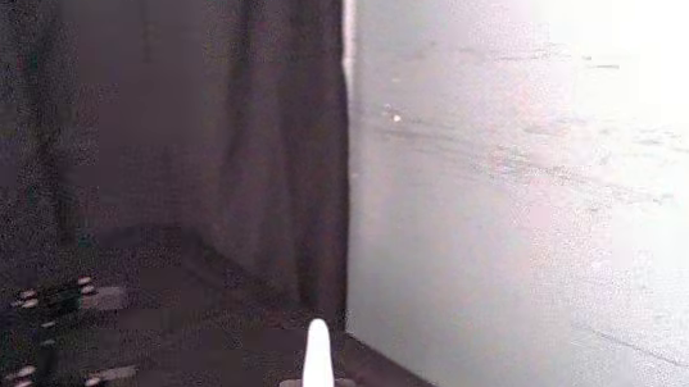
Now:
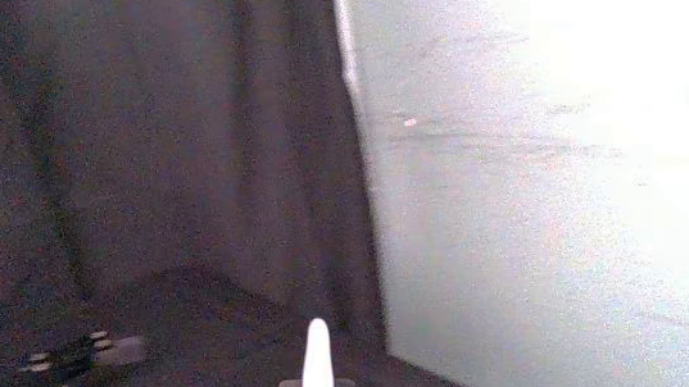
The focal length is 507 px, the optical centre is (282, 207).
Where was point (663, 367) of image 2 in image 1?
[585, 371]
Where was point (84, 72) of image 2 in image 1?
[91, 22]
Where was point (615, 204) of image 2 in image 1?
[569, 222]
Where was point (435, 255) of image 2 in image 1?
[401, 245]
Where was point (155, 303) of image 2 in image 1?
[134, 255]
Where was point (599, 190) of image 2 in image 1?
[558, 208]
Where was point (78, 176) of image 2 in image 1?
[73, 123]
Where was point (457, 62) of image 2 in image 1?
[450, 68]
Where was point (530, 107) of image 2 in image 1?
[509, 122]
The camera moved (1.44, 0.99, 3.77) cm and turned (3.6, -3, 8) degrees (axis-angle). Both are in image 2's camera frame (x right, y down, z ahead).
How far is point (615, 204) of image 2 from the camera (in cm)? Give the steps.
Same point in image 1: (569, 222)
Lens distortion: small
With the camera's turn undone = (569, 222) rotated by (-3.6, 3, -8) degrees = (607, 211)
Parallax in x = 607 − 615 = -8 px, too small to triangulate
Depth by eye ≈ 58.1 cm
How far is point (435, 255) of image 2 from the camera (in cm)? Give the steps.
Same point in image 1: (401, 245)
Lens distortion: small
With the camera's turn undone = (401, 245) rotated by (-3.6, 3, -8) degrees = (437, 259)
Parallax in y = 259 − 255 = 4 px, too small to triangulate
Depth by eye ≈ 80.8 cm
